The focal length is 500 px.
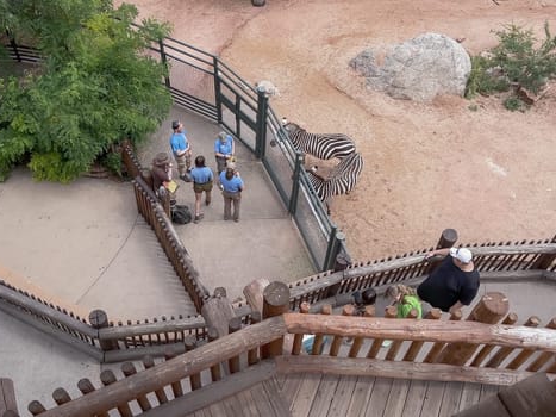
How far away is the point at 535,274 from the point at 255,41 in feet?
40.3

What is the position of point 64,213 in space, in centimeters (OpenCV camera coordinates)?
(-371, 9, 848)

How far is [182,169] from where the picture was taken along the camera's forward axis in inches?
368

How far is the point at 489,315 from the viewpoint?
145 inches

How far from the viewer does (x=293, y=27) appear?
17.6 metres

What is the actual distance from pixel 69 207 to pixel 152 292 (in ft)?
8.03

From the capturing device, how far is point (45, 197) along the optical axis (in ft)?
28.5

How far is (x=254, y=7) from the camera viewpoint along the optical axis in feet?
61.1

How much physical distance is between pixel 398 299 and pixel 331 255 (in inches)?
67.2

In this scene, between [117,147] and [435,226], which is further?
[435,226]

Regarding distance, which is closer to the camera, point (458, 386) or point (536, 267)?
point (458, 386)

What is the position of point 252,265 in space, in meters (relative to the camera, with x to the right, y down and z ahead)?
(-0.42, 0.95, 8.32)

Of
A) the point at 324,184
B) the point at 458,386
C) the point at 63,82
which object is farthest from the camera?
the point at 324,184

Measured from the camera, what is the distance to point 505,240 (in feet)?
38.3

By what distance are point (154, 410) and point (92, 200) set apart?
5780mm

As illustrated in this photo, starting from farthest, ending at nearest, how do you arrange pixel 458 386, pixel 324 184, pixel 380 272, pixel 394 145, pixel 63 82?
pixel 394 145, pixel 324 184, pixel 63 82, pixel 380 272, pixel 458 386

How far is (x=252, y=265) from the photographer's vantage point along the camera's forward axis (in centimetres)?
832

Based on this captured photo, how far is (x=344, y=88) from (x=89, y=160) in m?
9.13

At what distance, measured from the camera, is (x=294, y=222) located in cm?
908

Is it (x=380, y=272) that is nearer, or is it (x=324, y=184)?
(x=380, y=272)

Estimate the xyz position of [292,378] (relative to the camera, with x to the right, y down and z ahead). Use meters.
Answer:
(0.12, 1.48, 4.32)

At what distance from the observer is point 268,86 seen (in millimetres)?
14797

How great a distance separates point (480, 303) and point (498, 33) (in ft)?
52.2
